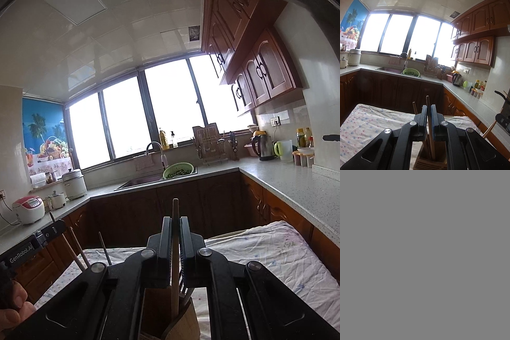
Looking through the camera, the green colander near [411, 72] is about 1.53 m away.
The depth of the kettle near [457, 79] is 1.43 m.
In this image, the depth of the spot at pixel [481, 40] is roughly 0.88 m.
Between the spot at pixel [479, 75] and the cloth-covered table near [364, 127], the distance is 1.58 m.
Given the spot at pixel [479, 75] and the cloth-covered table near [364, 127], the farther one from the lens is the spot at pixel [479, 75].
The depth of the spot at pixel [408, 70] is 1.53 m.
The estimated depth of the spot at pixel [462, 136] from the camera is 0.06 m.
